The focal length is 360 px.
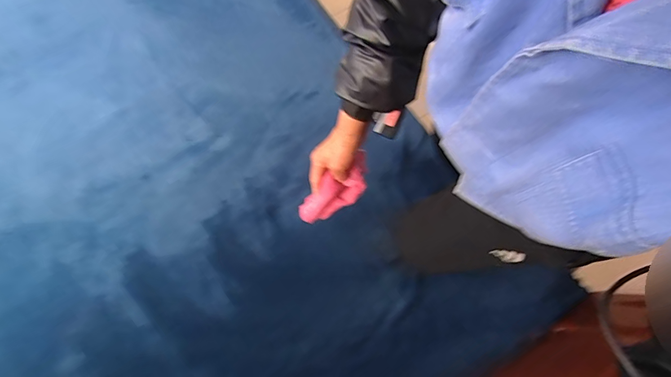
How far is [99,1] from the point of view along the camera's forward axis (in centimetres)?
99.8

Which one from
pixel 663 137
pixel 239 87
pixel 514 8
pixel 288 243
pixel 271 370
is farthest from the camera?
pixel 239 87

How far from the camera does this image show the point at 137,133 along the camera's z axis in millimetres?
886

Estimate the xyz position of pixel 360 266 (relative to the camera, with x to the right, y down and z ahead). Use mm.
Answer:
(54, 171, 787)

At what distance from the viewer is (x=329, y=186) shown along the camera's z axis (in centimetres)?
60.7

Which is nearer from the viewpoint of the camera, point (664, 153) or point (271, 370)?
point (664, 153)

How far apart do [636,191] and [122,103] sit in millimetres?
1011

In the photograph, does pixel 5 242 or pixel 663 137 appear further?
pixel 5 242

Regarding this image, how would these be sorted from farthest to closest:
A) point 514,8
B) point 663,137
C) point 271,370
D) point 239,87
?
point 239,87
point 271,370
point 514,8
point 663,137

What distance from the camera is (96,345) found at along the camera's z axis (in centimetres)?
73.3

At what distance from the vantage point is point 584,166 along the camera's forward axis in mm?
241

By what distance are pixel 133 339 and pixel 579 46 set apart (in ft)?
2.84

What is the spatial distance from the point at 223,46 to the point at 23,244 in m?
0.65

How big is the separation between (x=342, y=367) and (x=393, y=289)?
0.613 ft

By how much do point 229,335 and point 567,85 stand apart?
729 mm

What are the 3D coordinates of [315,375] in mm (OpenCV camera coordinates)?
(-40, 372, 718)

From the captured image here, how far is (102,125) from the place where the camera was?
884mm

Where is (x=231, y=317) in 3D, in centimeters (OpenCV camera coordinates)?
(-21.5, 26.9, 75.1)

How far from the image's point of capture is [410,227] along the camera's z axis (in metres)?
0.68

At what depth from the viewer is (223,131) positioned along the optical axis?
877 mm

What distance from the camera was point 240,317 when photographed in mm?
750

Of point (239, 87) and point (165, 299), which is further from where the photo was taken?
point (239, 87)

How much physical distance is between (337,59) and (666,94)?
0.82 meters
